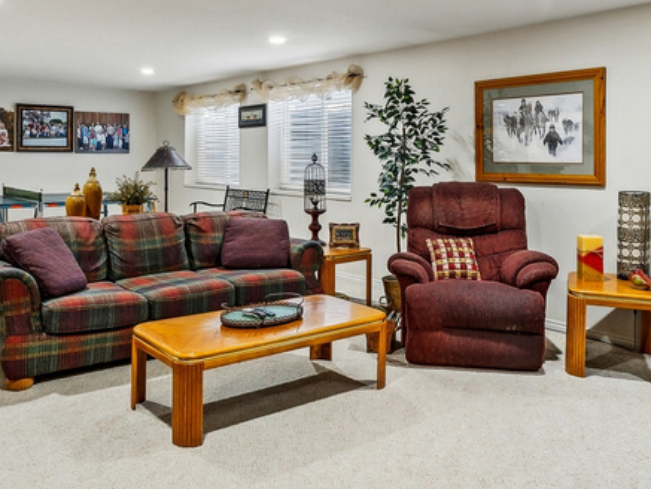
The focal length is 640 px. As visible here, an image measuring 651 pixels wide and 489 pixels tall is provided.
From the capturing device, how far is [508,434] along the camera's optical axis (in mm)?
2996

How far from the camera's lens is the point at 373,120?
591 cm

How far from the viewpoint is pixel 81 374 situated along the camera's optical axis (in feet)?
12.3

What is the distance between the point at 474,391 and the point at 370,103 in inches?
127

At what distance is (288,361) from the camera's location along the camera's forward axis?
3972 millimetres

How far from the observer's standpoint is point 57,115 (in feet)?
27.9

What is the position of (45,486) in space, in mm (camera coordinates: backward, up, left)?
(-2513, -886, 1047)

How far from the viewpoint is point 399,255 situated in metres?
4.18

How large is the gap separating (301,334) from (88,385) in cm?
127

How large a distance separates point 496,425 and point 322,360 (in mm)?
1184

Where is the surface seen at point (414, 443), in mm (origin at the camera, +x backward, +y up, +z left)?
(-2892, -836, -383)

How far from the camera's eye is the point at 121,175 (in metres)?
9.25

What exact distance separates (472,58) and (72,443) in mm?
3915

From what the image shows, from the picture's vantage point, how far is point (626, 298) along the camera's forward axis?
3.56m

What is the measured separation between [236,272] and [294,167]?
2.66 m

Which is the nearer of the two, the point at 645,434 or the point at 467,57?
the point at 645,434

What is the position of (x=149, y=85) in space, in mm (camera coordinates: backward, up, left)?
(-8616, 2212, 2428)

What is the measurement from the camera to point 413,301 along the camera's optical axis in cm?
384

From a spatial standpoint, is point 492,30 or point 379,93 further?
point 379,93

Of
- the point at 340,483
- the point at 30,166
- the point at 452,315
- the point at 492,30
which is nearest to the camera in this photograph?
the point at 340,483

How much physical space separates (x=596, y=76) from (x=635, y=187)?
2.55 feet

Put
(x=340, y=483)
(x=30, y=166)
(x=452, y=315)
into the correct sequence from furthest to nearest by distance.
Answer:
(x=30, y=166) > (x=452, y=315) > (x=340, y=483)

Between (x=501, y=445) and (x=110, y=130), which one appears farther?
(x=110, y=130)
